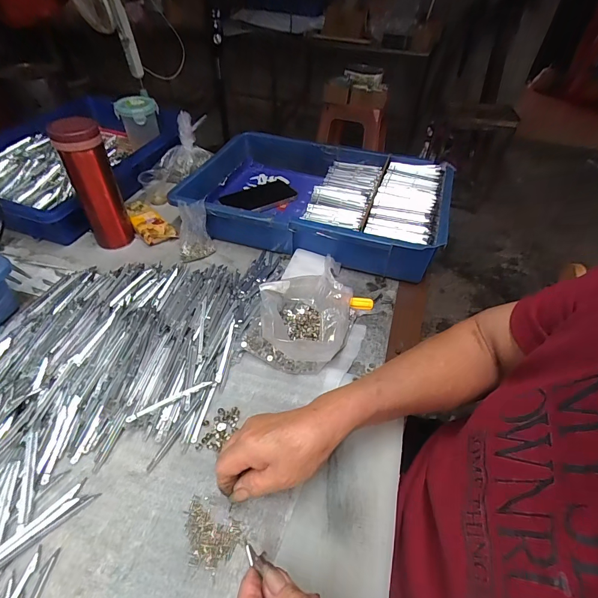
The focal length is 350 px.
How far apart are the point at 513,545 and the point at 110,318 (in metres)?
0.42

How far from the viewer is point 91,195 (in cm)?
50.6

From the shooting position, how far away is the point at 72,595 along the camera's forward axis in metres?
0.28

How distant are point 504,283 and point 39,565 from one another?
1.53 metres

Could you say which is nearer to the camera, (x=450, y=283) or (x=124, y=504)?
(x=124, y=504)

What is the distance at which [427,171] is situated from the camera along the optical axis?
2.036ft

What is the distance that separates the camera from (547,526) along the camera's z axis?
0.19 meters

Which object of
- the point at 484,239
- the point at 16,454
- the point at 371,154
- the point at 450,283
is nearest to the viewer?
the point at 16,454

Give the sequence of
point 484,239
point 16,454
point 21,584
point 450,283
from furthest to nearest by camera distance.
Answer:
point 484,239
point 450,283
point 16,454
point 21,584

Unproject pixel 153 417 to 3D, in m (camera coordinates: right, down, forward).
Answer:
(-0.151, 0.123, 0.365)

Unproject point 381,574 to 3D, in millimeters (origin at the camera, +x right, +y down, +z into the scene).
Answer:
(67, 223, 285)

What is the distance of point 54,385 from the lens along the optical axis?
369mm

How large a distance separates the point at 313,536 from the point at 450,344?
211 millimetres

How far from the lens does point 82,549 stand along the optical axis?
0.976 feet

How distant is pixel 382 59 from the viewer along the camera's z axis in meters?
1.35

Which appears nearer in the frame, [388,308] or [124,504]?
[124,504]

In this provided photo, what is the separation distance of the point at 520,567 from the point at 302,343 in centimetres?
24.5

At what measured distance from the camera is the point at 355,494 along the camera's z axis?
12.86 inches

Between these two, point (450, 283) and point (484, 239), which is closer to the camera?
point (450, 283)

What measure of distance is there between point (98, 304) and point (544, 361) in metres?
0.46

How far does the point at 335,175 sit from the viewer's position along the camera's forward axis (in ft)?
2.12

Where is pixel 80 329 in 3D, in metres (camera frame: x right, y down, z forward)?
(-0.249, 0.035, 0.402)

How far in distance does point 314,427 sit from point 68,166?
1.517 feet
